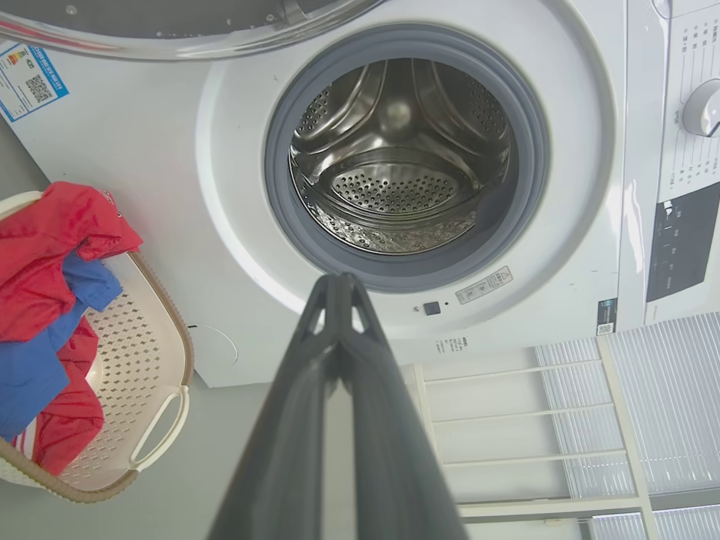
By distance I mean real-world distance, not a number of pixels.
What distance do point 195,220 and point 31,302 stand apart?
0.665 ft

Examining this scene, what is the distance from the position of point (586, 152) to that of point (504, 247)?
0.146 metres

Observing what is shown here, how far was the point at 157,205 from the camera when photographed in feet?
1.608

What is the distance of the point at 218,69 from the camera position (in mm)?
395

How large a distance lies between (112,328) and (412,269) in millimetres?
438

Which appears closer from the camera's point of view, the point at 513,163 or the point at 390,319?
the point at 513,163

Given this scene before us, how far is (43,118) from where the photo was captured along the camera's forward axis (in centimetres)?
44.1

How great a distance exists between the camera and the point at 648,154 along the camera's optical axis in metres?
0.397

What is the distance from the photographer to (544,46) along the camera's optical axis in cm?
35.5

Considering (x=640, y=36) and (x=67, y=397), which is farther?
(x=67, y=397)

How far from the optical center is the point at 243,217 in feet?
1.655

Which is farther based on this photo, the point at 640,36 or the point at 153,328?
the point at 153,328

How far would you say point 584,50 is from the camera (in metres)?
0.345

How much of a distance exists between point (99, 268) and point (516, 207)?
51.5 centimetres

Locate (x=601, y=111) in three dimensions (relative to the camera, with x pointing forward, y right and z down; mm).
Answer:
(378, 254, -167)

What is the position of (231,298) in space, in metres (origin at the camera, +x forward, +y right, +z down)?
(0.569, -0.201, 0.044)

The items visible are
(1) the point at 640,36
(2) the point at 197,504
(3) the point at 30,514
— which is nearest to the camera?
(1) the point at 640,36

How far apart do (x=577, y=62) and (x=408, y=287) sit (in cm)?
33.4

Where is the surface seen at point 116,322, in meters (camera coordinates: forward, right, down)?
(0.509, -0.345, 0.075)

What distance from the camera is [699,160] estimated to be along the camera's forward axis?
1.330ft

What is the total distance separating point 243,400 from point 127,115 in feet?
2.132

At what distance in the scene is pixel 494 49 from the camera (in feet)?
1.214

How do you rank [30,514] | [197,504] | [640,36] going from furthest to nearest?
[197,504], [30,514], [640,36]
